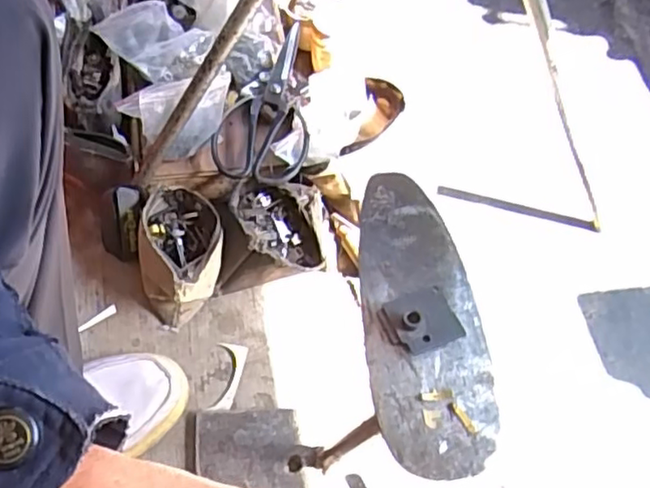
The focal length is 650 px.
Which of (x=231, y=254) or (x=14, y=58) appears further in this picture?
(x=231, y=254)

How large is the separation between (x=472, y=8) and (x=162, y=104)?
1.493ft

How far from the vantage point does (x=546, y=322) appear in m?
0.65

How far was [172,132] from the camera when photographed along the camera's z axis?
56.8 cm

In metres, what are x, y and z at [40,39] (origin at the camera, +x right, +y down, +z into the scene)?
(-0.128, -0.092, 0.292)

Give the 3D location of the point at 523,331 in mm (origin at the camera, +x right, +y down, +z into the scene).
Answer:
(195, 87, 645)

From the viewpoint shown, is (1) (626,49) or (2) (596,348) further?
(1) (626,49)

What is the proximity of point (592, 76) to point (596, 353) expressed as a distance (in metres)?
0.34

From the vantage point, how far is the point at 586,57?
79.7 centimetres

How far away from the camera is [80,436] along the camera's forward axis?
202 millimetres

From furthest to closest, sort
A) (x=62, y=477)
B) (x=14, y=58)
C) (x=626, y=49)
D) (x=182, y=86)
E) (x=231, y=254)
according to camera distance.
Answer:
(x=626, y=49) > (x=231, y=254) > (x=182, y=86) > (x=14, y=58) > (x=62, y=477)

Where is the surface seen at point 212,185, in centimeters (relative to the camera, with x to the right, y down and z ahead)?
(-11.3, -5.9, 64.9)

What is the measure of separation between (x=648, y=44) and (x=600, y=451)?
504 millimetres

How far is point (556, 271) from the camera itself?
672 millimetres

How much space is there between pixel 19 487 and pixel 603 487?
0.54 m

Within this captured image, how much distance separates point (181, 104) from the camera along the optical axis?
1.798 feet

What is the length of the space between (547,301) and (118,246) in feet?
1.42

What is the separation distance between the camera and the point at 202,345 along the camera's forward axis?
621 mm

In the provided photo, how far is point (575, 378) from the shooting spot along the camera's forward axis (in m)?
0.63

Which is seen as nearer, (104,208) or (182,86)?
(182,86)

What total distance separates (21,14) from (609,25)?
742 mm

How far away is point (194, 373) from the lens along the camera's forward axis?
0.61m

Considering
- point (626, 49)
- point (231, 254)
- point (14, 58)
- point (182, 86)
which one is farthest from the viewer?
point (626, 49)
